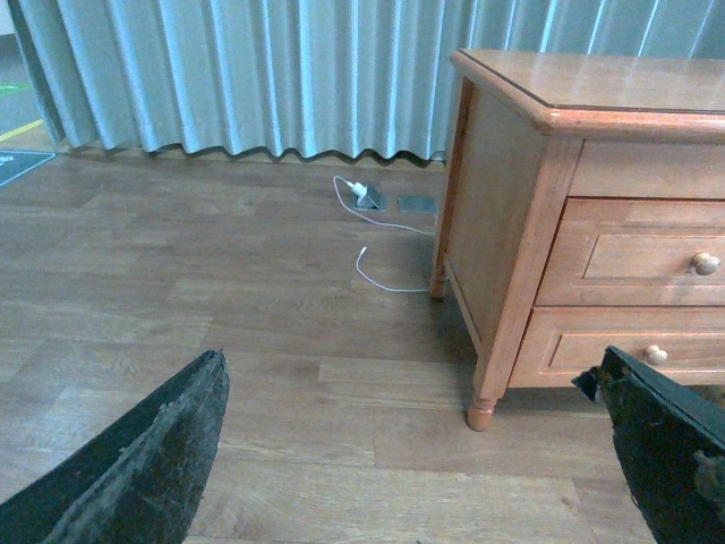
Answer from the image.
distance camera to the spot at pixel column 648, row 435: 83 mm
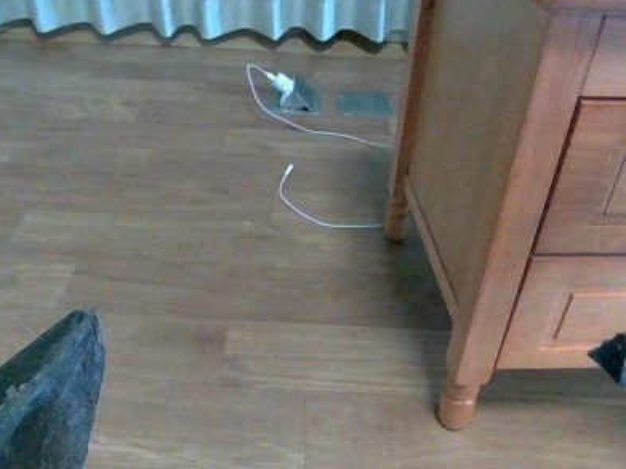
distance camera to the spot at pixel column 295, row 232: 1040 mm
